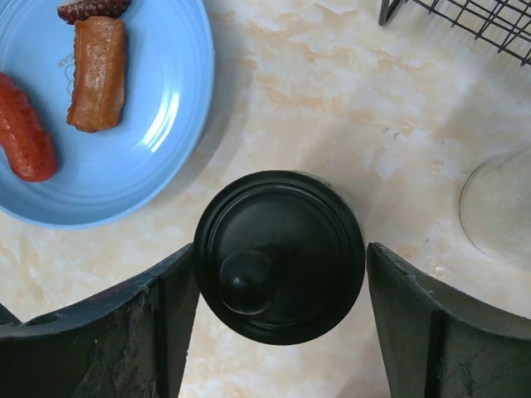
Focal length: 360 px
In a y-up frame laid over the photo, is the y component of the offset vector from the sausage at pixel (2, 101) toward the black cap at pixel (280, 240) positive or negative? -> Negative.
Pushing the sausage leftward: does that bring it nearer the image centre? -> No.
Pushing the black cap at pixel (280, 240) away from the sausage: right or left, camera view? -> Right.
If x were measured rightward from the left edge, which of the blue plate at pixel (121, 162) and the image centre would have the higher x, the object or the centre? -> The centre.
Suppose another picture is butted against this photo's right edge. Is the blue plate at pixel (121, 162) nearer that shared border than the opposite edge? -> No.
